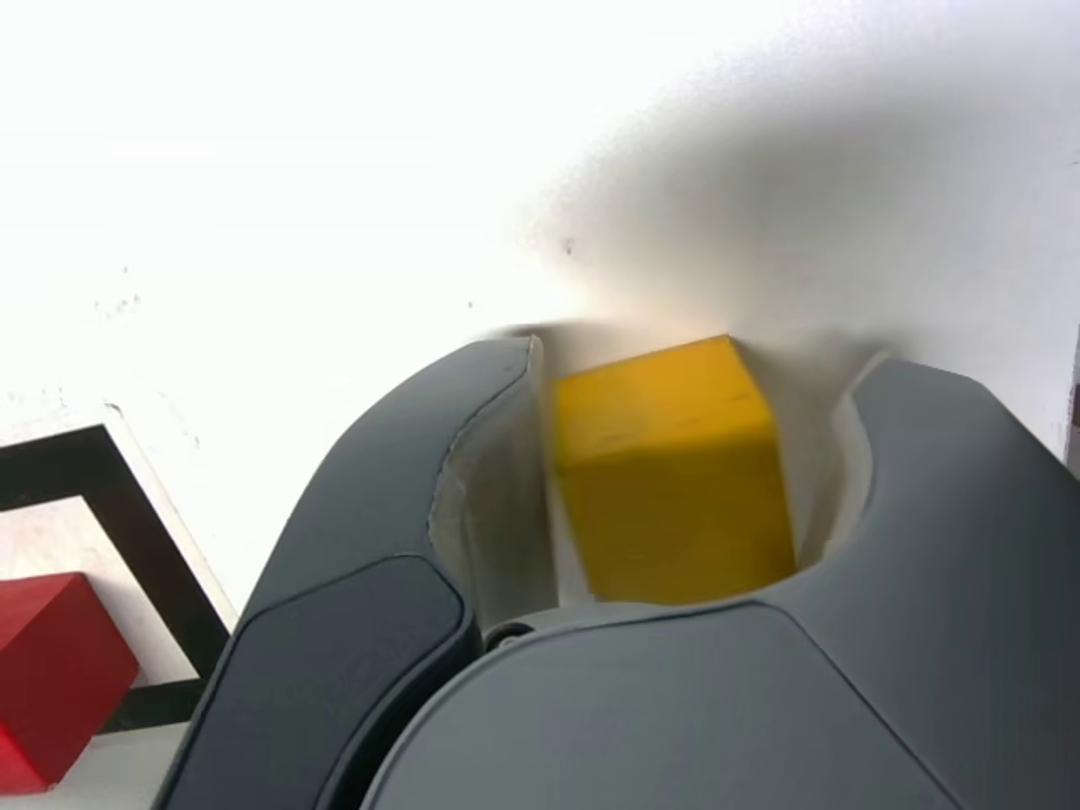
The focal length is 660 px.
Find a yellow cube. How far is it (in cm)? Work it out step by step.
Location: (675, 473)
Endpoints: (565, 503), (780, 453)
Apparent size = √((780 - 565)² + (503 - 453)²) = 221 px
Physical size ≈ 3.9 cm
Distance = focal length · physical size / apparent size = 660 · 3.9 / 221 = 11.6 cm
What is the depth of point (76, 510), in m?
0.181
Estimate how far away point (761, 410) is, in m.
0.118
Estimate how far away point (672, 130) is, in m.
0.131
